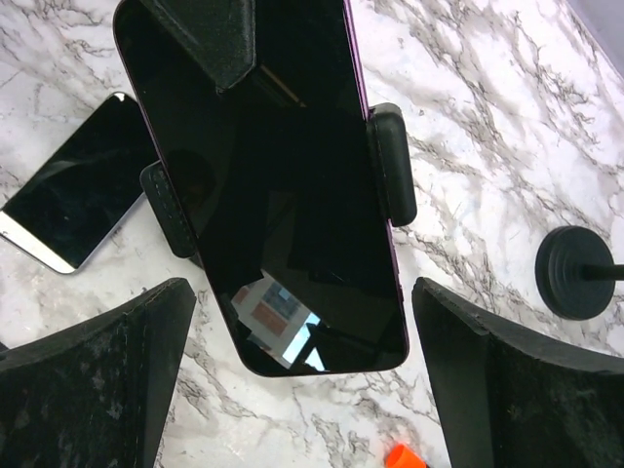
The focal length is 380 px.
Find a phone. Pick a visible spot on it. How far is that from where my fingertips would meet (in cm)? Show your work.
Where the fingertips would meet: at (299, 287), depth ≈ 14.9 cm
Phone: at (74, 200), depth ≈ 29.7 cm
Ahead = object depth − fingertip depth = 29.7 − 14.9 = 14.8 cm
Right of the fingertips ≈ -18.3 cm
Down from the fingertips ≈ -4.8 cm
Distance = √(ahead² + right² + down²) = √(14.8² + (-18.3)² + (-4.8)²) = 24.0 cm
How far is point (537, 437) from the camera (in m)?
0.066
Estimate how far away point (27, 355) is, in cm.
7.5
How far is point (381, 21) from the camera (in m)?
0.407
